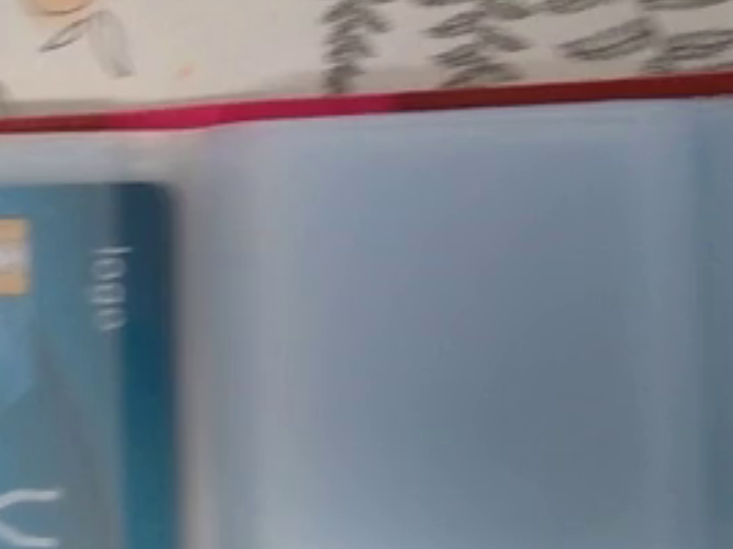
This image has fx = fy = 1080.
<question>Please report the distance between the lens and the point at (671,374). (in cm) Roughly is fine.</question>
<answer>13cm</answer>
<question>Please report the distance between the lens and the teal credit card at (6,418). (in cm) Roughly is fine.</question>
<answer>16cm</answer>
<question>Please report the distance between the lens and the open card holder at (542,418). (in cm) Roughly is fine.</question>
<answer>13cm</answer>
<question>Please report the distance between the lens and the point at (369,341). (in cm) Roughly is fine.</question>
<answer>14cm</answer>
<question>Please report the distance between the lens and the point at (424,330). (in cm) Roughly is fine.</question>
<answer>14cm</answer>
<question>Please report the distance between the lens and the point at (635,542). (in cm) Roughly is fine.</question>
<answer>13cm</answer>
